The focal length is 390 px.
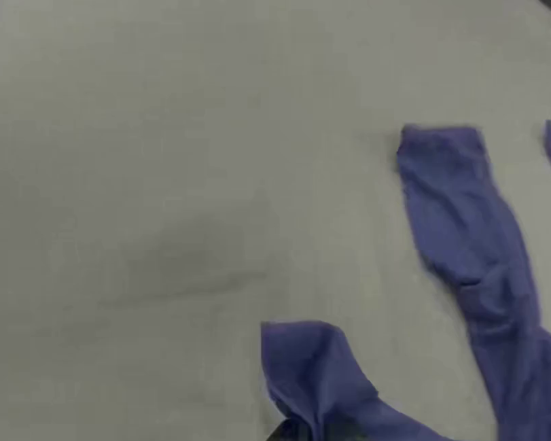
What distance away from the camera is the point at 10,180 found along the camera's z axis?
0.36 m

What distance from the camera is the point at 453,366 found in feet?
0.83

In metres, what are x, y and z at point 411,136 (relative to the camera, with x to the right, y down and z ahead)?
(0.144, -0.092, 0.392)

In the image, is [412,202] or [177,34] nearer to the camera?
[412,202]

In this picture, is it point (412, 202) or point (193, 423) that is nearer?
point (193, 423)

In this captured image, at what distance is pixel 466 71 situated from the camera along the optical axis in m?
0.53

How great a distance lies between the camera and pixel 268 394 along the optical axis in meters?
0.24

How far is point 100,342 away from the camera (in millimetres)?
260

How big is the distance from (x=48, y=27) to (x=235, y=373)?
2.291ft

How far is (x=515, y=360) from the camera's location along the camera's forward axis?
0.25m

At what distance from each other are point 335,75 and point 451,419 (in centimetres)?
41.8

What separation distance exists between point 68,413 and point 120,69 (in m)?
0.43

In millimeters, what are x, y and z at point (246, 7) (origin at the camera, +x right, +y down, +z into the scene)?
(-57, -370, 613)

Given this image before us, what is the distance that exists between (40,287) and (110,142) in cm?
17.3

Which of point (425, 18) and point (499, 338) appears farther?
point (425, 18)

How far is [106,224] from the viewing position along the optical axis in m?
0.32

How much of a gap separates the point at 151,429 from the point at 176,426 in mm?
18

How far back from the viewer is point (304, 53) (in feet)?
1.68

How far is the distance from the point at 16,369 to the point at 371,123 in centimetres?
42.0

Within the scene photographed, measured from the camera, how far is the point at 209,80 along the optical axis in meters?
0.46

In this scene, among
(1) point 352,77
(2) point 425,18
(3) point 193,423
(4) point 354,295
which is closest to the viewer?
(3) point 193,423

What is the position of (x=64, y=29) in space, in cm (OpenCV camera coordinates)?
(-37.7, -34.1, 57.8)

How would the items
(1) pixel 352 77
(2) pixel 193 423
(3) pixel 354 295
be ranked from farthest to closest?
1. (1) pixel 352 77
2. (3) pixel 354 295
3. (2) pixel 193 423
